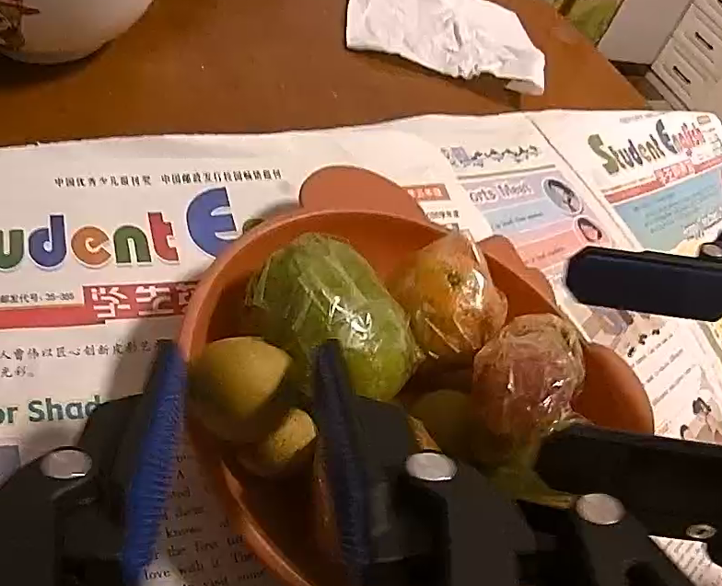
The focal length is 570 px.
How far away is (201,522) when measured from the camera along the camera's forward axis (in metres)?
0.139

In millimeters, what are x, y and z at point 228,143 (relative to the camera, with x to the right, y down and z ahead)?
(-50, -58, 210)

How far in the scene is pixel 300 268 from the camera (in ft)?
0.488

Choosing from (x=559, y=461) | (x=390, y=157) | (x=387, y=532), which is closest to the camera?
(x=387, y=532)

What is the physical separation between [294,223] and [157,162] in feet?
0.204

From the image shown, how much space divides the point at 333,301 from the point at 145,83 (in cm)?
15.6

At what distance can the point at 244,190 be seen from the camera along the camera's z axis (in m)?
0.204

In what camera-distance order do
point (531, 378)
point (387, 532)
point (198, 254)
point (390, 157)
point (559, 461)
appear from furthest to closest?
point (390, 157) → point (198, 254) → point (531, 378) → point (559, 461) → point (387, 532)

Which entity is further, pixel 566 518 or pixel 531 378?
pixel 531 378

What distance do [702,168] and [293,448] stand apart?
42.5 cm

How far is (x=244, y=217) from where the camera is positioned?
0.198 metres

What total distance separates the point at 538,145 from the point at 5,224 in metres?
0.282

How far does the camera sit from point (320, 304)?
14.4cm

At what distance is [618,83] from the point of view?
456mm

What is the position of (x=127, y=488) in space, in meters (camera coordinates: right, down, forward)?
(-0.032, 0.029, 0.074)

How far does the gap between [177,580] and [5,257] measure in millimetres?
110

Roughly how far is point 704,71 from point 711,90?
11.1 cm

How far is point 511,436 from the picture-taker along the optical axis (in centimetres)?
14.0

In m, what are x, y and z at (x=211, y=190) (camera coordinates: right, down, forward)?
(-0.054, -0.037, 0.199)

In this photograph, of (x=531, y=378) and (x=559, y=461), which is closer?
(x=559, y=461)

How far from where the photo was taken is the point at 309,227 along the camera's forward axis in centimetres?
18.1

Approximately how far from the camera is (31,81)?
0.205m

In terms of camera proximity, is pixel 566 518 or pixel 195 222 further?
pixel 195 222
